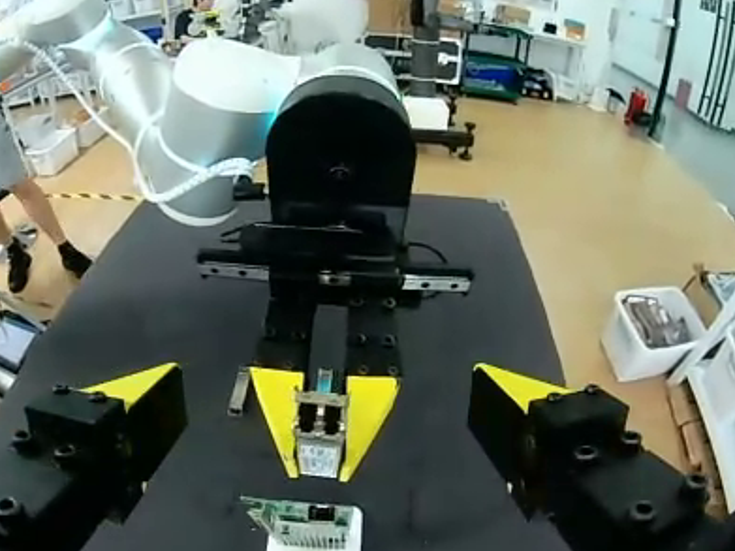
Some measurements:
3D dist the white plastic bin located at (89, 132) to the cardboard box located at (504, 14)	377.8 centimetres
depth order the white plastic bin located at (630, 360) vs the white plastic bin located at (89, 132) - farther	the white plastic bin located at (89, 132)
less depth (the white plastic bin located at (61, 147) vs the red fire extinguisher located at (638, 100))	the white plastic bin
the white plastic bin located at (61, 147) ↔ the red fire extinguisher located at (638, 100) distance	510.2 centimetres
